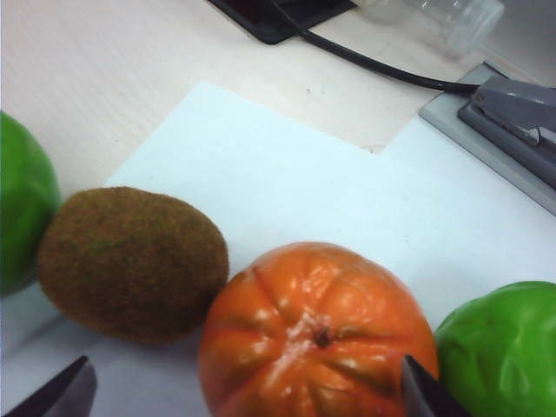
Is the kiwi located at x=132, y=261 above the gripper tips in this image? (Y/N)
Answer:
Y
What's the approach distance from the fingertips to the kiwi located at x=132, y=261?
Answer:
approximately 4.4 centimetres
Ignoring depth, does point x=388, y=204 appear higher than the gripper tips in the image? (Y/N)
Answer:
Y
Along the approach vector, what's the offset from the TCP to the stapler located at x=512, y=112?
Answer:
approximately 18.2 centimetres
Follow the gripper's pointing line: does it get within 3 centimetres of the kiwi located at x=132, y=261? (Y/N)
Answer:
N
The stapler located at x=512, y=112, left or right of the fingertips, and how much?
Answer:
14.8 centimetres right
